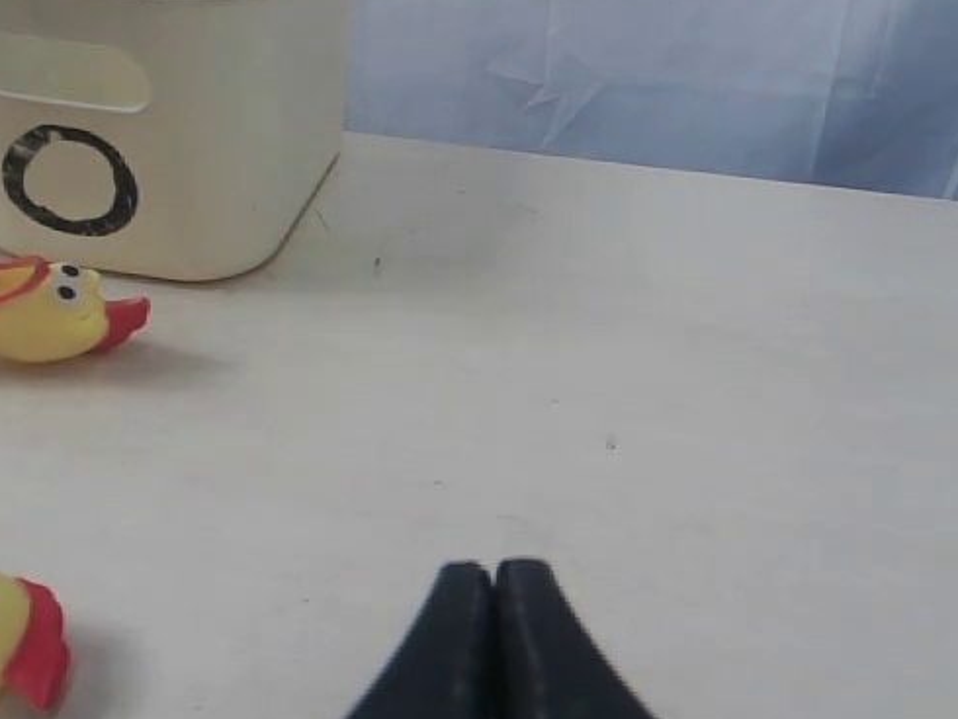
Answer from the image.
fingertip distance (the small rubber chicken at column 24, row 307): 34 centimetres
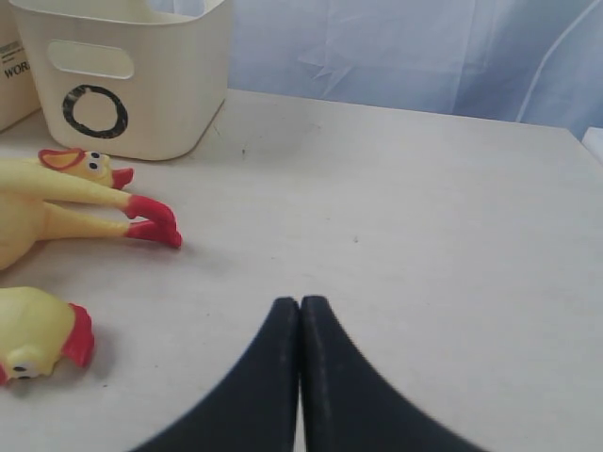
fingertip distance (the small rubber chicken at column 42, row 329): 22 centimetres
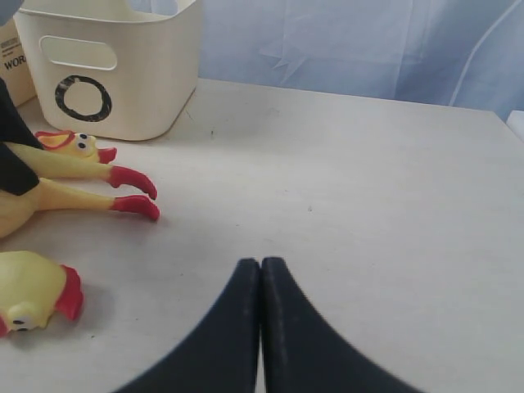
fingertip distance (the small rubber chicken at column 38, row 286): 22 centimetres
